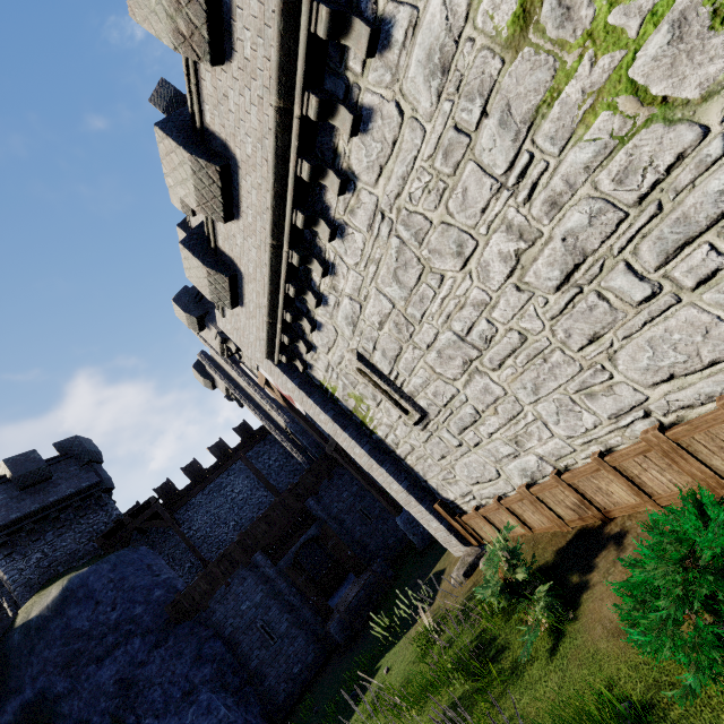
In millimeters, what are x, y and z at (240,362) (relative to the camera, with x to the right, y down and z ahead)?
(-6818, 32, 20297)

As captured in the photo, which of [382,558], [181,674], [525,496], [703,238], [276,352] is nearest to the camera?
[703,238]

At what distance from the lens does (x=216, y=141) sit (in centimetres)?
723

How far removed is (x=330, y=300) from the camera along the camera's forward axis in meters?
8.51

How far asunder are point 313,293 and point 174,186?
394 centimetres

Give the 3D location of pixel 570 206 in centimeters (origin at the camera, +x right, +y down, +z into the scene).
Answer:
(249, -186, 432)

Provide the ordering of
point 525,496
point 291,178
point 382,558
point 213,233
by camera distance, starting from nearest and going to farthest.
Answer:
1. point 291,178
2. point 525,496
3. point 213,233
4. point 382,558

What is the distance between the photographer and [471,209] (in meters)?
5.14

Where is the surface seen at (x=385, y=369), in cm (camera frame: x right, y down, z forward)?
(55, 17, 860)

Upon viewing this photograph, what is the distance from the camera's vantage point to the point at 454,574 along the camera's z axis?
9.15 meters

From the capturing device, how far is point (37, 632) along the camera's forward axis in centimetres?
1334

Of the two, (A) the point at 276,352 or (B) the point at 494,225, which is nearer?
(B) the point at 494,225

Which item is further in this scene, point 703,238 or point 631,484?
point 631,484

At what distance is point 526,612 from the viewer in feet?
18.8

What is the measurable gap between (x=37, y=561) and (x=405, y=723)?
18.8 m

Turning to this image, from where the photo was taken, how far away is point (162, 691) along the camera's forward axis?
38.8ft

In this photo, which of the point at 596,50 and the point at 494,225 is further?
the point at 494,225

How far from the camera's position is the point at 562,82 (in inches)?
148

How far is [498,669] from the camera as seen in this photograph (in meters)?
5.80

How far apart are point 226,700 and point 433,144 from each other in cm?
1688

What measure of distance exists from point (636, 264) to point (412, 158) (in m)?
3.25

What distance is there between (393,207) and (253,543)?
597 inches

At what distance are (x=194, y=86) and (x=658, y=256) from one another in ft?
25.9
